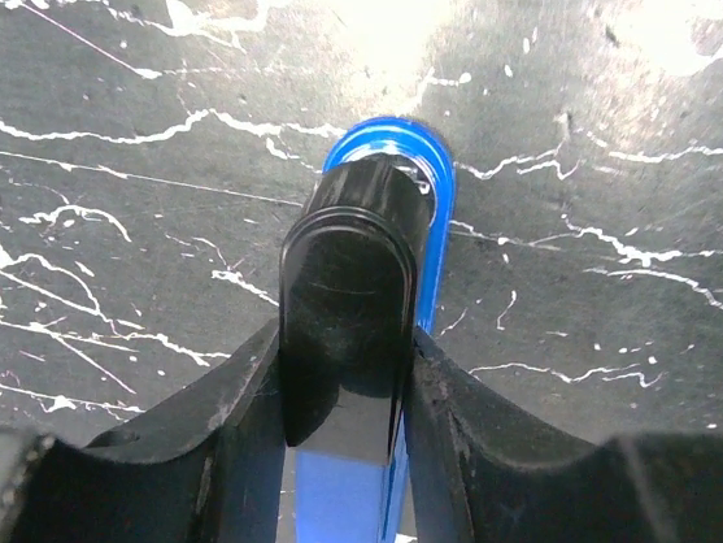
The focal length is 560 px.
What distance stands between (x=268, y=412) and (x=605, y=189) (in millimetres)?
111

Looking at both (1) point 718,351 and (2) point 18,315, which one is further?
(2) point 18,315

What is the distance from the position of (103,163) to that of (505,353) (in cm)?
14.2

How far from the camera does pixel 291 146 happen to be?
0.168 meters

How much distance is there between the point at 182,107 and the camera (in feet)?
0.555

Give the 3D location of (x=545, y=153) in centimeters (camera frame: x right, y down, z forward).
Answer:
(5.2, -3.3, 15.8)

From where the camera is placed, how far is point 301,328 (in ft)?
0.378

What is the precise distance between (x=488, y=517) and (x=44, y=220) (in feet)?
0.591

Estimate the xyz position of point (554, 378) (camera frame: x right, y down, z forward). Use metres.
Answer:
(0.061, 0.034, 0.178)

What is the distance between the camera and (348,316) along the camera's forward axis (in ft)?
0.369

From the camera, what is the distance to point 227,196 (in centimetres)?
17.6

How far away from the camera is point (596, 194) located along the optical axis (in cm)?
15.9

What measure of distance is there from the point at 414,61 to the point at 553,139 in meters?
0.044

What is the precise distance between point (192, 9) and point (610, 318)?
15.3 cm

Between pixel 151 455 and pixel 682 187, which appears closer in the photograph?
pixel 151 455

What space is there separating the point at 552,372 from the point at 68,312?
0.167 m

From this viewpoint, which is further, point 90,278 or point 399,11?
point 90,278

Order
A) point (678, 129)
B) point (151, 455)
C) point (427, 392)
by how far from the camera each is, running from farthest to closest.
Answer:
1. point (678, 129)
2. point (427, 392)
3. point (151, 455)

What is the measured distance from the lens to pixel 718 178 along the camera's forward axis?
153 mm

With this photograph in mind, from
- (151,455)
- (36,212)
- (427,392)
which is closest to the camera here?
(151,455)

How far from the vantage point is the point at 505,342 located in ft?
0.580

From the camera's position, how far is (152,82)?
0.168 m

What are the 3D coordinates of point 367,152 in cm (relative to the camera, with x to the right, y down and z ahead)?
(0.2, -3.0, 14.1)
